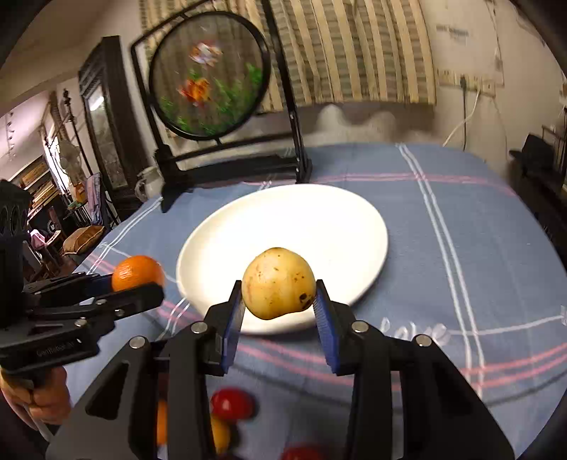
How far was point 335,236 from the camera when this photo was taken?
27.1 centimetres

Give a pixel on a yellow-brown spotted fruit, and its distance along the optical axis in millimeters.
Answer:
[278,282], 97 millimeters

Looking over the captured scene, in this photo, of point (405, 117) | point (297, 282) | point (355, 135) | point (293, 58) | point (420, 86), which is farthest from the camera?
point (355, 135)

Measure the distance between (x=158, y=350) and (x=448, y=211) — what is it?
34.7cm

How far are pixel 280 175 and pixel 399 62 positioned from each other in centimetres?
69.8

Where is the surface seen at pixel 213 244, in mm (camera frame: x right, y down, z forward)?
(-99, 19, 308)

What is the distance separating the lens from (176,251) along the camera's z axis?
33.0 cm

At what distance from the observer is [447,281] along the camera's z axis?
17.4cm

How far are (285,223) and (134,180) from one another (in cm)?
150.7

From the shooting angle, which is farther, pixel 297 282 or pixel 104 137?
pixel 104 137

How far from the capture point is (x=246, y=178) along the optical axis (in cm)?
49.8

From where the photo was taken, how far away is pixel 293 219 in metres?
0.32

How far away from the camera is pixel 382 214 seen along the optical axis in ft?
0.93

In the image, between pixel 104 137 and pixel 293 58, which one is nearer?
pixel 293 58

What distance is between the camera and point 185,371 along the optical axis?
0.05 m

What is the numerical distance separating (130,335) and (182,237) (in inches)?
7.80

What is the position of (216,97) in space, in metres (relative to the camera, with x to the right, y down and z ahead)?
(-0.130, -0.269, 0.367)

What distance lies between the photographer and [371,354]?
60 mm
